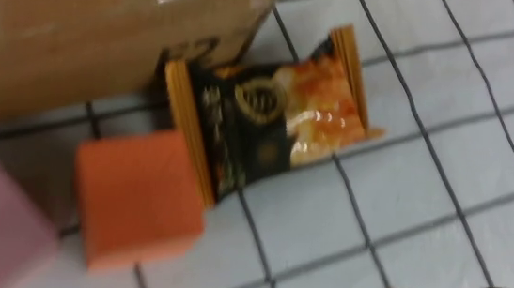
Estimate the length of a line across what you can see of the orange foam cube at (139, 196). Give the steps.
Physical size ≈ 4.7 cm
Endpoints: (131, 136), (149, 260)
Size in pixels = √((149 − 131)² + (260 − 136)²) = 125 px
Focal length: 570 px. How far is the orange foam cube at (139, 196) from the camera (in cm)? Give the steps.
Depth = focal length × physical size / size in pixels = 570 × 4.7 / 125 = 21.4 cm
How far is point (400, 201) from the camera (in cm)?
25.8
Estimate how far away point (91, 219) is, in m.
0.189
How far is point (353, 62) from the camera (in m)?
0.252
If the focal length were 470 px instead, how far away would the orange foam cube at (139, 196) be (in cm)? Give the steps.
Depth = focal length × physical size / size in pixels = 470 × 4.7 / 125 = 17.7 cm
